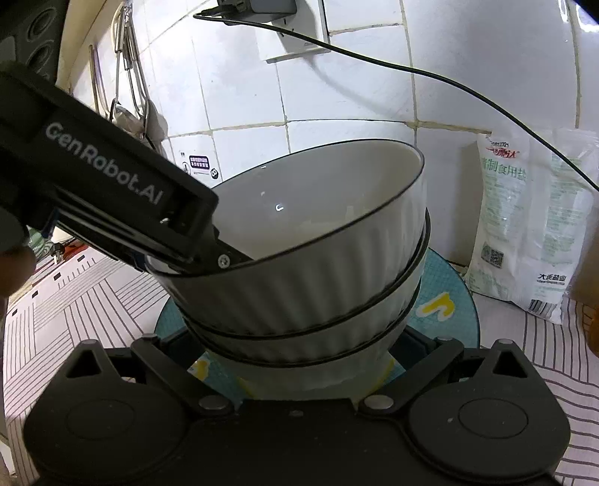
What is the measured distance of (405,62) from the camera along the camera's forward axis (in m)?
0.179

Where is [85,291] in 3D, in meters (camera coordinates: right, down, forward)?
(-0.292, 0.048, 0.303)

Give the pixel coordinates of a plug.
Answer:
(261,7)

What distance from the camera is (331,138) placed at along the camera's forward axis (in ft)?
0.885

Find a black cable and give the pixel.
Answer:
(411, 71)

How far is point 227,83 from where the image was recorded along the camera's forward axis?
1.010 feet

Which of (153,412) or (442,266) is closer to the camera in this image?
(153,412)

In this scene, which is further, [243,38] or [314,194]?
[243,38]

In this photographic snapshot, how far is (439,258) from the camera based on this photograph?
0.589 feet

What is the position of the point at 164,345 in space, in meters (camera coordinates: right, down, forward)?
(-0.048, 0.033, 0.091)

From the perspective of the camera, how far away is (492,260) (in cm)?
17.4

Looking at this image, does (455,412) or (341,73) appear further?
(341,73)

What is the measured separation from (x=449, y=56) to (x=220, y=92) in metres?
0.291

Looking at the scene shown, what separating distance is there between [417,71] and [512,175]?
0.368 ft

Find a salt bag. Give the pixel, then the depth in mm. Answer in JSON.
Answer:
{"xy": [524, 232], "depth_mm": 145}

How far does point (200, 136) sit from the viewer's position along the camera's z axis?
401 millimetres

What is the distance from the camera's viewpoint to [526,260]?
5.85 inches

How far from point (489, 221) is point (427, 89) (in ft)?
0.390

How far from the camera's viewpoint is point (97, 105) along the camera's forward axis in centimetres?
57.4

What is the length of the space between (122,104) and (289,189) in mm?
626
